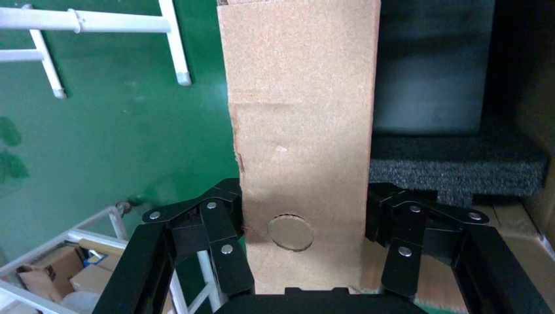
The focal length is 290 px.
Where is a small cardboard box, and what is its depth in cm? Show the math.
Pixel: (302, 118)
Edges: (233, 147), (369, 146)
Apparent size = sqrt((369 - 233)^2 + (147 - 146)^2) = 136 px
Physical size ≈ 5.7 cm
Depth = focal length * physical size / apparent size = 290 * 5.7 / 136 = 12.2 cm
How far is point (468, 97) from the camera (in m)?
0.373
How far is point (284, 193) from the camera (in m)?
0.126
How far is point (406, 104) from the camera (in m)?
0.406
